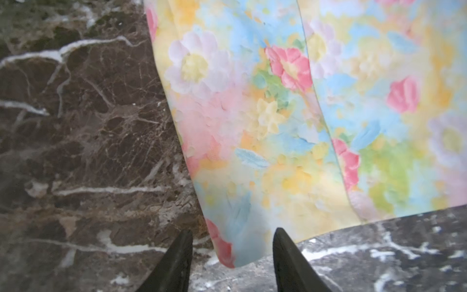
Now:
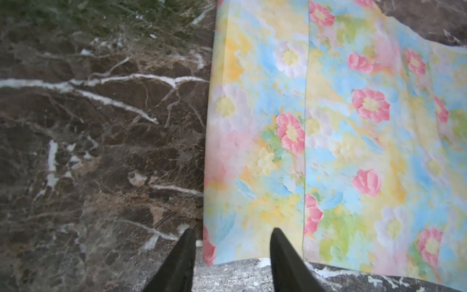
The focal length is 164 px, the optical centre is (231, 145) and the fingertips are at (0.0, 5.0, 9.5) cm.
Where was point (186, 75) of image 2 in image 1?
[74, 40]
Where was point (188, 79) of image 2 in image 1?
[78, 46]
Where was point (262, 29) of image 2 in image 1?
out of view
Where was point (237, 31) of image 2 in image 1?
out of view
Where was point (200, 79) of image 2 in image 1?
[94, 41]
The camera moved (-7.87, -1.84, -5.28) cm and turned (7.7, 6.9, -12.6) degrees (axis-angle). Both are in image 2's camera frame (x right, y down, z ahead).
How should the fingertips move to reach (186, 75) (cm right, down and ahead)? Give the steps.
Match in image 1: (74, 40)
Lens distortion: small
Corrected for the turn = (74, 40) rotated by (-7.7, -6.9, 12.6) degrees = (75, 25)
Disparity in x = 75 − 186 = -111 px
Pixels from centre = 75 − 231 = -156 px
Depth = (focal length × move right − pixels from centre × move ahead) ÷ disparity = (164 × (-7.87) − (-156) × (-5.28)) ÷ (-111) = (-1290.68 − 823.68) ÷ (-111) = -2114.36 ÷ (-111) = 19.0 cm
Right of the camera ≈ -5.2 cm
Down from the camera ≈ -7.7 cm
From the fingertips = (right, down, depth) − fingertips = (-5.2, -7.7, 19.0) − (0.0, 5.0, 9.5) = (-5.2, -12.7, 9.5) cm
Would closing now pinch that exact spot? no
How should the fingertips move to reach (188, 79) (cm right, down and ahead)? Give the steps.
Match in image 1: (78, 46)
Lens distortion: small
Corrected for the turn = (78, 46) rotated by (-7.7, -6.9, 12.6) degrees = (78, 32)
Disparity in x = 78 − 188 = -110 px
Pixels from centre = 78 − 231 = -153 px
Depth = (focal length × move right − pixels from centre × move ahead) ÷ disparity = (164 × (-7.87) − (-153) × (-5.28)) ÷ (-110) = (-1290.68 − 807.84) ÷ (-110) = -2098.52 ÷ (-110) = 19.1 cm
Right of the camera ≈ -5.0 cm
Down from the camera ≈ -7.2 cm
From the fingertips = (right, down, depth) − fingertips = (-5.0, -7.2, 19.1) − (0.0, 5.0, 9.5) = (-5.0, -12.2, 9.6) cm
Would closing now pinch that exact spot? no
